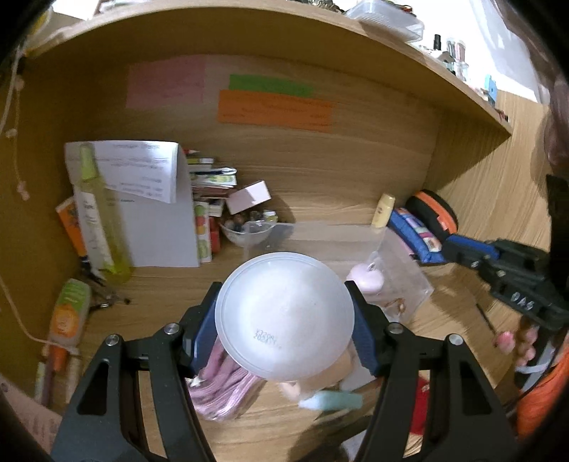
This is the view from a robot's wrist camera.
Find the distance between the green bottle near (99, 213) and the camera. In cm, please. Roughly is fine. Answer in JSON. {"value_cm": 21}
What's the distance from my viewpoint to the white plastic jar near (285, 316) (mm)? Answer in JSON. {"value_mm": 89}
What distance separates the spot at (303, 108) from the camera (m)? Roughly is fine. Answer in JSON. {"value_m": 0.36}
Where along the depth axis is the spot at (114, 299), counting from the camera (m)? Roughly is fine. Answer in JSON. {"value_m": 0.24}
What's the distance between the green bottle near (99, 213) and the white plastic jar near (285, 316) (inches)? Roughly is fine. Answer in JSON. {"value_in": 11}
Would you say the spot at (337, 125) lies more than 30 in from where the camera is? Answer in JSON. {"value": false}
